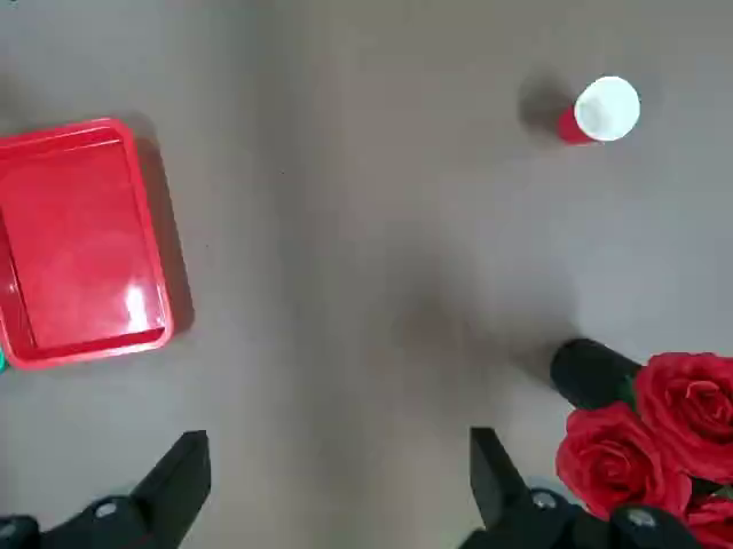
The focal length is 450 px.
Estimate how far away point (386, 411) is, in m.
0.67
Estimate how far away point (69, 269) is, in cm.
65.8
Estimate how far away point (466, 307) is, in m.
0.65
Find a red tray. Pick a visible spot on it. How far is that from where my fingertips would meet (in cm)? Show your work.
Where the fingertips would meet: at (343, 431), depth: about 15.6 cm
Red tray: at (83, 283), depth: about 65.9 cm
Forward = object depth - fingertip depth = 65.9 - 15.6 = 50.3 cm
Right of the fingertips: about -41.8 cm
Down from the fingertips: about -4.5 cm
Total distance = sqrt(forward^2 + right^2 + down^2) = sqrt(50.3^2 + (-41.8)^2 + (-4.5)^2) = 65.6 cm
